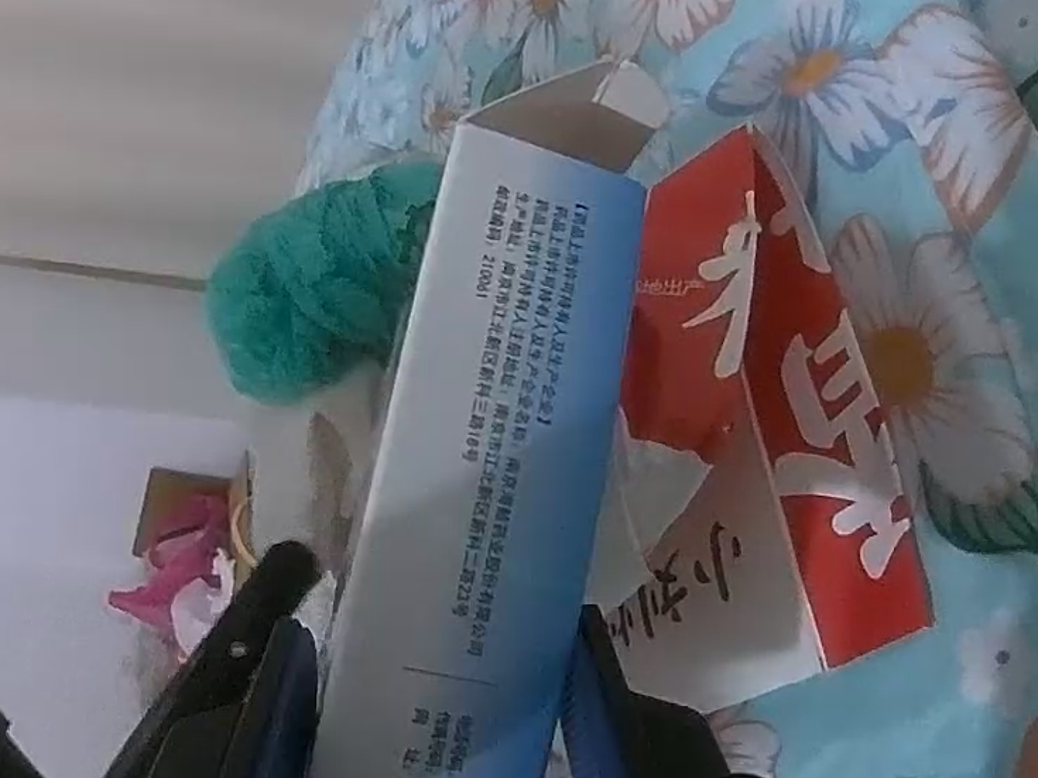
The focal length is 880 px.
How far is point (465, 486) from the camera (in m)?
0.116
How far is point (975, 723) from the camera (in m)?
0.127
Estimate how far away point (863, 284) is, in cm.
16.1
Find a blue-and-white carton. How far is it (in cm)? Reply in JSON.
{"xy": [458, 609], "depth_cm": 11.1}
